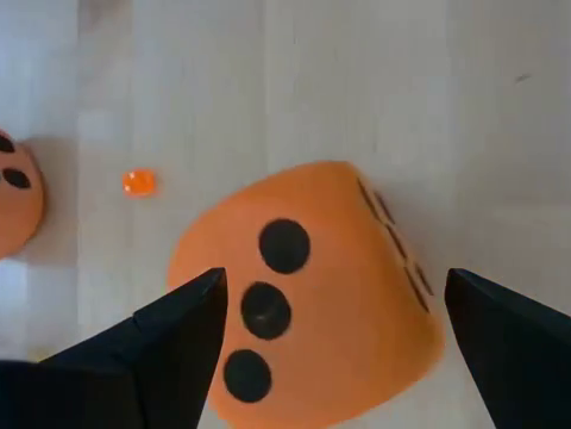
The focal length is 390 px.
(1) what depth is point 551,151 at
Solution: Its depth is about 17.2 centimetres.
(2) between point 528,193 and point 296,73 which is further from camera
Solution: Farther: point 296,73
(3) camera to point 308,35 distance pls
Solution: Its depth is about 21.6 centimetres.
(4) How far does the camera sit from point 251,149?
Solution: Somewhere near 22.2 centimetres.
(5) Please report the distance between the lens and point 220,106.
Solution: The camera is 23.1 centimetres from point 220,106.
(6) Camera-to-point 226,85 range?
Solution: Estimated at 23.1 centimetres.
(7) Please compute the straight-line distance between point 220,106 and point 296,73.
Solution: Approximately 4.9 centimetres.
